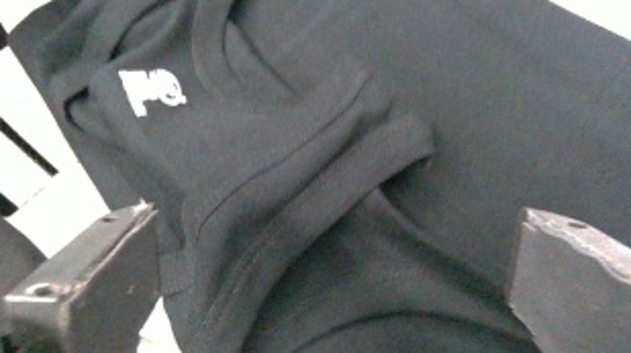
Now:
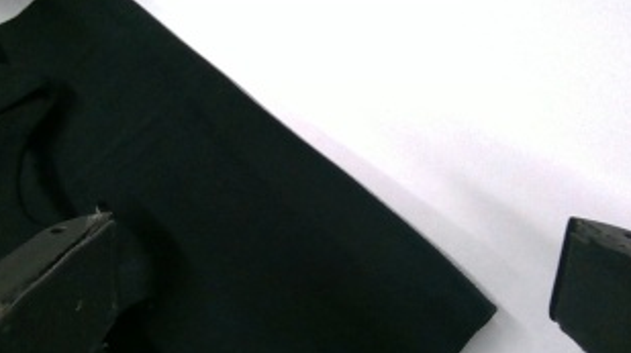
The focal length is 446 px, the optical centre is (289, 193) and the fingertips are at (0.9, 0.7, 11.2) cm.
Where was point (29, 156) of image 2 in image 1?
[232, 27]
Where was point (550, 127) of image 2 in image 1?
out of view
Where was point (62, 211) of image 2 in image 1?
[281, 83]
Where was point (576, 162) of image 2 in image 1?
out of view
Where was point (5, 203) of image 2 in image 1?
[218, 72]
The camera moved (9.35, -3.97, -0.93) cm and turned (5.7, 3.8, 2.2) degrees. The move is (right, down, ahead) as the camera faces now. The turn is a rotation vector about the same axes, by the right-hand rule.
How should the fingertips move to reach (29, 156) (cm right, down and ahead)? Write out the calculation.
Same point in image 1: (232, 27)
Lens distortion: small
Corrected for the turn = (232, 27) rotated by (-5.7, -3.8, -2.2) degrees = (198, 77)
Disparity in x = 198 − 29 = 169 px
Pixels from centre = 198 − 289 = -91 px
Depth = (focal length × move right − pixels from centre × move ahead) / disparity = (446 × 9.35 − (-91) × (-0.93)) / 169 = (4170.1 − 84.63) / 169 = 4085.47 / 169 = 24.2 cm
Right of the camera = (x − centre x) × depth / focal length = (29 − 289) × 24.2 / 446 = -14.1 cm
Down from the camera = (y − centre y) × depth / focal length = (156 − 193) × 24.2 / 446 = -2.0 cm
Offset = (right, down, depth) − fingertips = (-14.1, -2.0, 24.2) − (0.9, 0.7, 11.2) = (-15.0, -2.7, 13.0) cm
Between the fingers? no
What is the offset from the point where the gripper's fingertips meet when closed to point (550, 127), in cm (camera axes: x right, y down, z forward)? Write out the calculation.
Same point in image 1: out of view, so can't triangulate
Depth by eye ≈ 19.7 cm
Right of the camera = (x − centre x) × depth / focal length = (550 − 289) × 19.7 / 446 = 11.5 cm
Down from the camera = (y − centre y) × depth / focal length = (127 − 193) × 19.7 / 446 = -2.9 cm
Offset = (right, down, depth) − fingertips = (11.5, -2.9, 19.7) − (0.9, 0.7, 11.2) = (10.6, -3.6, 8.5) cm
Between the fingers? no
